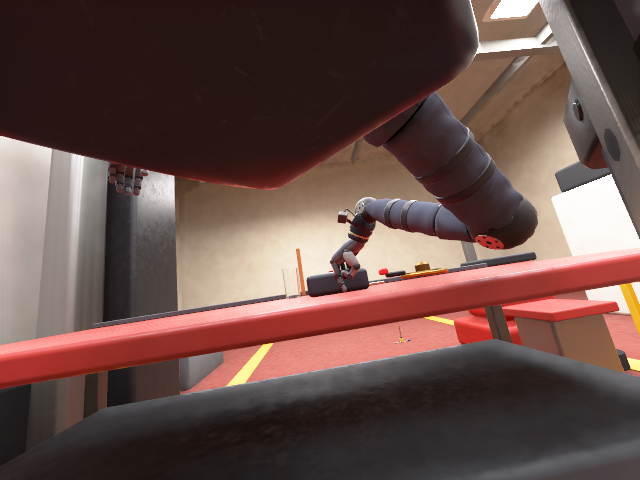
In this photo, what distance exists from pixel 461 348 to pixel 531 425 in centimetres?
60.1

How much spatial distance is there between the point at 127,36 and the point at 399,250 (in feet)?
23.451

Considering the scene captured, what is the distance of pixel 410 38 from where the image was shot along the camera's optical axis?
0.095 meters

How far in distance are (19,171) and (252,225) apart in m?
5.333

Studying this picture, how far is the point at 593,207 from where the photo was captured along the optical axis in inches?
120.00

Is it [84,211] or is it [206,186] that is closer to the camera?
[84,211]

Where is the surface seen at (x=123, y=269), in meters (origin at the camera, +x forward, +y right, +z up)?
(1.452, -1.206, -0.181)

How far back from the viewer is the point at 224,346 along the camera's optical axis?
1.208 feet

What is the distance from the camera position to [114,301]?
4.632ft

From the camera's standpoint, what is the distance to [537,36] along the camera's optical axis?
3.739 metres

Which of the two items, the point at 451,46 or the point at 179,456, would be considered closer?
the point at 451,46

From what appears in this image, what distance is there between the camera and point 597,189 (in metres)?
2.982

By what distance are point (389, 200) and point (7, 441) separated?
2.147 meters

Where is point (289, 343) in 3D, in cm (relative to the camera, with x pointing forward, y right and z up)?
(433.6, -55.9, -189.7)

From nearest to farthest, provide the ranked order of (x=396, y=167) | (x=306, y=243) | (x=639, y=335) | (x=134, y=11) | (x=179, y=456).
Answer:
(x=134, y=11) < (x=179, y=456) < (x=639, y=335) < (x=306, y=243) < (x=396, y=167)

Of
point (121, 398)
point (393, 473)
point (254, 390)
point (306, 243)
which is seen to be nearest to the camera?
point (393, 473)

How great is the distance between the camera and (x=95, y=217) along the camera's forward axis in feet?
4.626

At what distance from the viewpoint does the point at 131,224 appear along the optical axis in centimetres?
151.5

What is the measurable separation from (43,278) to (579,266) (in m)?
2.032

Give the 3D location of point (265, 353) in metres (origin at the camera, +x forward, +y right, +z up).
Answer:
(3.793, -0.874, -1.820)

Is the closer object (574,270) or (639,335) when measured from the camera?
(574,270)

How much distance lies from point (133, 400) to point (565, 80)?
26.771 feet

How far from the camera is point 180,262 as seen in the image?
6.515 meters
